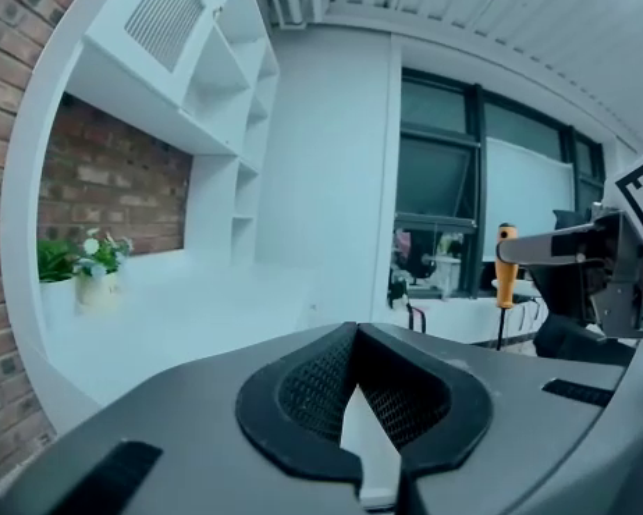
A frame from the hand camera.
Input: Estimate how far from the lens the point at x=237, y=279 is. Measure in centimeters.
Output: around 83 cm
Input: Checking: how far is the screwdriver at x=508, y=270 from my camera right now? Measure in centimeters.
Output: around 17 cm
Input: Could you tell me how far apart the screwdriver at x=508, y=270 and the point at x=347, y=102 really are? Measure in centimeters.
Output: around 154 cm
Input: i need the depth for the point at x=347, y=102
Measure in centimeters.
Output: around 124 cm
Input: Does the camera see the point at x=198, y=255 at a greater distance than the point at x=365, y=112? Write 1 for yes and 0 for no.
Output: 0
